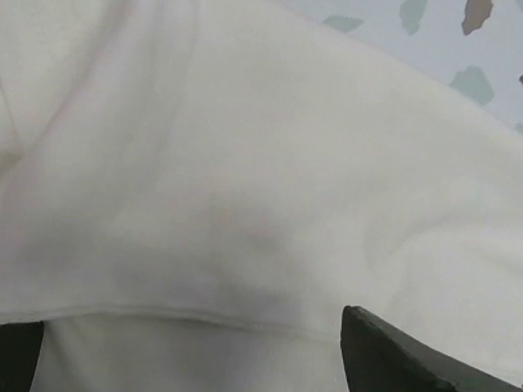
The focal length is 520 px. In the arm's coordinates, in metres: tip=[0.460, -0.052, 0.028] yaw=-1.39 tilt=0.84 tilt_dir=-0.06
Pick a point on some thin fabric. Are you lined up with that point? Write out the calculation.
Thin fabric: at (127, 155)
Where the gripper would land if it went straight down: (178, 309)
Error right in the picture ≈ -0.016 m
Error up in the picture ≈ 0.048 m
Picture right, in the arm's axes = (cos(yaw), sin(yaw)) = (cos(-1.39), sin(-1.39)) = (0.180, -0.984)
Picture up, in the arm's axes = (-sin(yaw), cos(yaw)) = (0.984, 0.180)
Move = error right × picture right + error up × picture up = -0.016 × (0.180, -0.984) + 0.048 × (0.984, 0.180) = (0.044, 0.024) m
Goal = tip + move = (0.460, -0.052) + (0.044, 0.024) = (0.504, -0.028) m
Length of the move = √(0.044² + 0.024²) = 0.050 m
Lined up (within 0.02 m)? 0.050 ≥ 0.02, so no
